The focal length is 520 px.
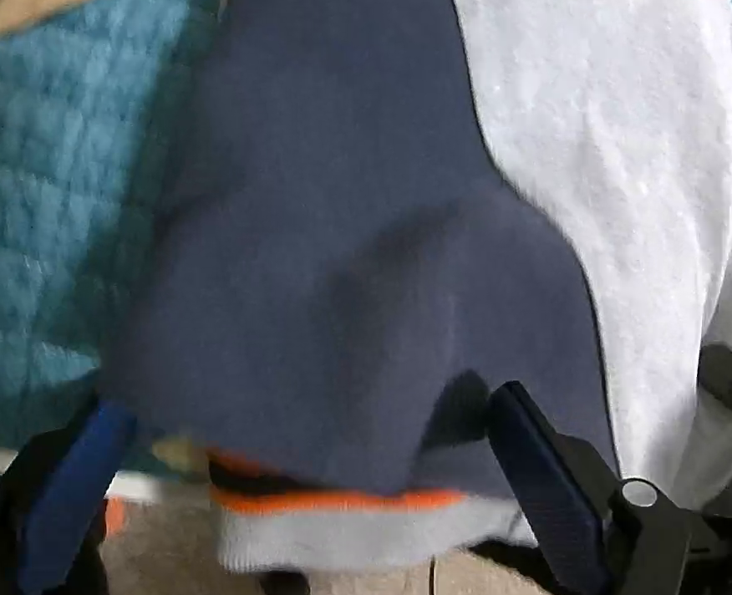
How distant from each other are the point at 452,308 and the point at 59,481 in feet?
0.260

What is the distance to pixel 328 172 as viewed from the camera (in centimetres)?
9.2

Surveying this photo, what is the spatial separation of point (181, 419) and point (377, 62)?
7.6 centimetres

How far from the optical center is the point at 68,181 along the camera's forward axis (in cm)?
9.0

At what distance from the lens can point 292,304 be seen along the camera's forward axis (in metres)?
0.090

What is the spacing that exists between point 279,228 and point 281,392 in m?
0.029

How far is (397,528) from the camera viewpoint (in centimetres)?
11.8

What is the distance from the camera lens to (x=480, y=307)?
108mm

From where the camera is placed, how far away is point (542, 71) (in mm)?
111

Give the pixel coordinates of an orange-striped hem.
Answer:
[329, 500]

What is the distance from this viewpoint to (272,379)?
8.8 centimetres

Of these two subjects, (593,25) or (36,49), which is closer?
(36,49)

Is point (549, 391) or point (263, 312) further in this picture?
point (549, 391)

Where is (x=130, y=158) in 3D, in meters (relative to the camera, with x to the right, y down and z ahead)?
(-0.049, -0.029, 0.096)

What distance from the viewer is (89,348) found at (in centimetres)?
9.5

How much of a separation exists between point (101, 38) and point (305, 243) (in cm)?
6.5

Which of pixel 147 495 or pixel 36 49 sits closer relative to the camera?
pixel 36 49

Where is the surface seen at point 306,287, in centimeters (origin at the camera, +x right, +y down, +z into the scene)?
(-1.1, -0.2, 9.1)
